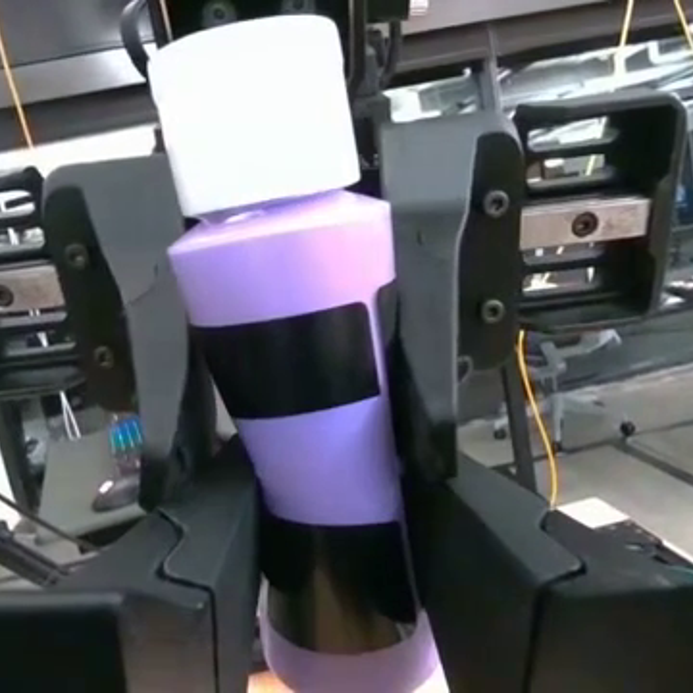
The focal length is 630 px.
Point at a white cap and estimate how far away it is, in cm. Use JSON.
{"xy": [251, 77], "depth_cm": 8.1}
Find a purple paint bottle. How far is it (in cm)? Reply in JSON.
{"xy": [283, 256], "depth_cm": 8.2}
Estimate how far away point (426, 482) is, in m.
0.087
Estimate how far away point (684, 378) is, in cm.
377.5
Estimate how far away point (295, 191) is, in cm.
8.4
